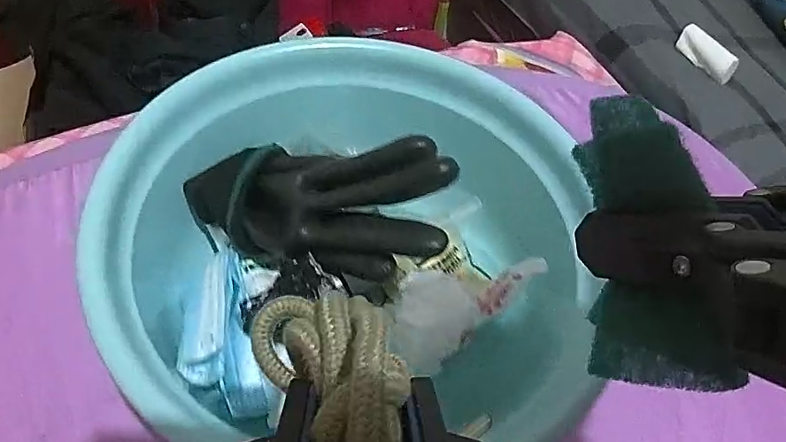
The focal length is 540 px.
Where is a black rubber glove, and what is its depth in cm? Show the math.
Pixel: (278, 205)
Edges: (319, 156), (328, 271)
Span in pixels = sqrt((328 - 319)^2 + (271 - 156)^2) = 115 px
True span: about 5.8 cm
Distance from the camera = focal length * true span / span in pixels = 540 * 5.8 / 115 = 27.2 cm
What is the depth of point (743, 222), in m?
0.10
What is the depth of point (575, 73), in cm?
51.3
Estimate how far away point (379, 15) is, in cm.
109.7
